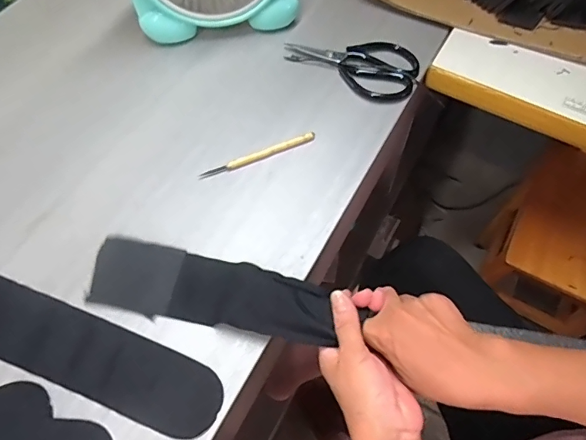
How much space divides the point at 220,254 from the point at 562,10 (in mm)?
593

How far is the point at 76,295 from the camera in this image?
465 millimetres

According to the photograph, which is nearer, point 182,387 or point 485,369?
point 485,369

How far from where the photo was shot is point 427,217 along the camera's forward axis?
49.65 inches

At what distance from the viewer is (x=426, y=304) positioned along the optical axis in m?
0.39

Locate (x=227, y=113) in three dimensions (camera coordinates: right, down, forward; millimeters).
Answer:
(-83, -136, 578)

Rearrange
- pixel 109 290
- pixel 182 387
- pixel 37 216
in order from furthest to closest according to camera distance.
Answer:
pixel 37 216 → pixel 109 290 → pixel 182 387

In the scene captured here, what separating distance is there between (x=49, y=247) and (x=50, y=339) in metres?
0.10

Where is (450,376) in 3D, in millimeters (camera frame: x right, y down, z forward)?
(121, 120, 342)

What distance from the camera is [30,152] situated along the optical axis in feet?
1.83

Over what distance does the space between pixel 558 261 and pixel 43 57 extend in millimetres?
905

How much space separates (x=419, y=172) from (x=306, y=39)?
0.88m

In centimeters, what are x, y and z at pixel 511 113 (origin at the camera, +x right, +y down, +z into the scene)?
(29.4, -14.4, 59.9)

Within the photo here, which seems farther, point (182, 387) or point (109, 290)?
point (109, 290)

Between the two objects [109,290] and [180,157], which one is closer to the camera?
[109,290]

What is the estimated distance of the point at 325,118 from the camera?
0.58 meters

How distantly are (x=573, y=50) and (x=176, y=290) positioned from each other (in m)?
0.60

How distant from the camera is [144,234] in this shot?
0.50 meters

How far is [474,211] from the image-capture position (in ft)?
4.20

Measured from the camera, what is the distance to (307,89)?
0.60 m

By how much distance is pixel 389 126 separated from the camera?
22.53 inches

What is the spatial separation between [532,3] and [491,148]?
2.362 feet

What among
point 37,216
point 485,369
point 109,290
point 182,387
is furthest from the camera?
point 37,216
